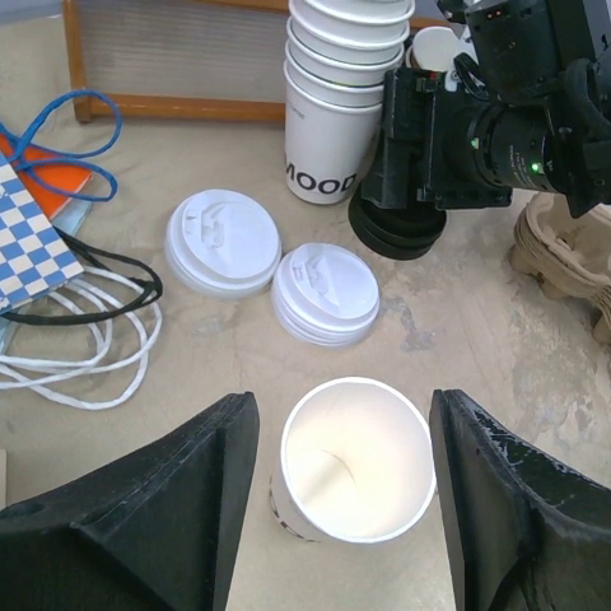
Would sliding the pulp cup carriers a little leftward in the image bring it nearer to the open paper cup?
yes
After a 180-degree roll of the camera about its lens axis, is the pulp cup carriers pictured to the right or left of the open paper cup?
left
If a printer prints this photo starting from its top edge, which of the open paper cup or the white lids gets printed first?
the white lids
